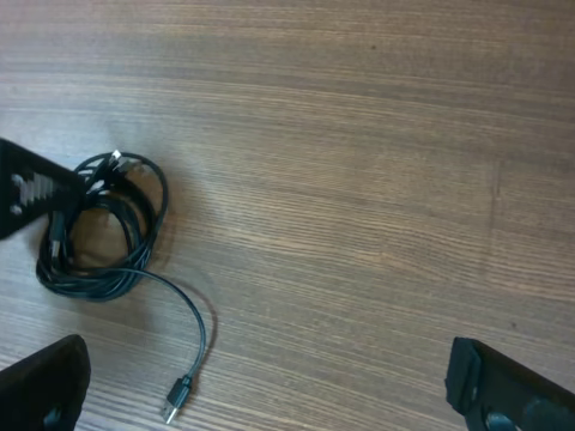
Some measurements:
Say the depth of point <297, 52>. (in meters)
0.368
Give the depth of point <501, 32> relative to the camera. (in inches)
13.7
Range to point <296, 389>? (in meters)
0.280
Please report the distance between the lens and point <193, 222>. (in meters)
0.328
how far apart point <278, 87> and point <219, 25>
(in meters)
0.101
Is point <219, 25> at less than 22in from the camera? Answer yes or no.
yes
